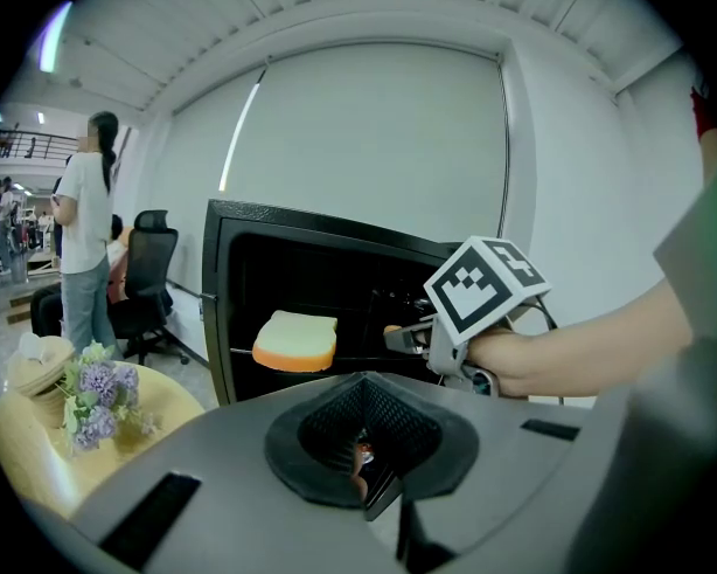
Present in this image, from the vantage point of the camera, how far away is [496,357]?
11.8 centimetres

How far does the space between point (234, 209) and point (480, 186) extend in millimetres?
1003

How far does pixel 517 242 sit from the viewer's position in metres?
0.59

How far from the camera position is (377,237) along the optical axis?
21.0 cm

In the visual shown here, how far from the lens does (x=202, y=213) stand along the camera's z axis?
3.163 feet

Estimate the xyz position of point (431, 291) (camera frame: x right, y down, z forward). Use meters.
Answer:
(0.066, 0.004, 0.153)

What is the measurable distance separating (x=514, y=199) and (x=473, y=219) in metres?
0.23

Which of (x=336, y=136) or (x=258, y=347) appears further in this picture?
(x=336, y=136)

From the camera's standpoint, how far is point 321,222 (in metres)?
0.19

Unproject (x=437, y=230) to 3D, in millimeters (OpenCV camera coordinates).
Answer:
(379, -271, 787)

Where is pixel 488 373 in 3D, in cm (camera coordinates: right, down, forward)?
(11.2, 7.5, 12.3)

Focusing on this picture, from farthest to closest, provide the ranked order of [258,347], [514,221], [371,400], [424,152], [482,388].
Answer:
[424,152], [514,221], [258,347], [482,388], [371,400]

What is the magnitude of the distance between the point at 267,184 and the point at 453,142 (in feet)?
3.31

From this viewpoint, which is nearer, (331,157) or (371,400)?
(371,400)

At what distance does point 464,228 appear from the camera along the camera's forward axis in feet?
2.49

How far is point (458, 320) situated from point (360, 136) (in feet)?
3.35

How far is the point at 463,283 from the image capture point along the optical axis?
0.415ft

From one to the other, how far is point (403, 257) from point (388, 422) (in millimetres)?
187

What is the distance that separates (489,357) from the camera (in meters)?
0.12

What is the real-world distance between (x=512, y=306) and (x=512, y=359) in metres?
0.05

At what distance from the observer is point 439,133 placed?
680 millimetres

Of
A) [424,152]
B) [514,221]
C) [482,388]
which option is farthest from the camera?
[424,152]

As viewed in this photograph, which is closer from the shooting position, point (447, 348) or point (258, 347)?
point (447, 348)
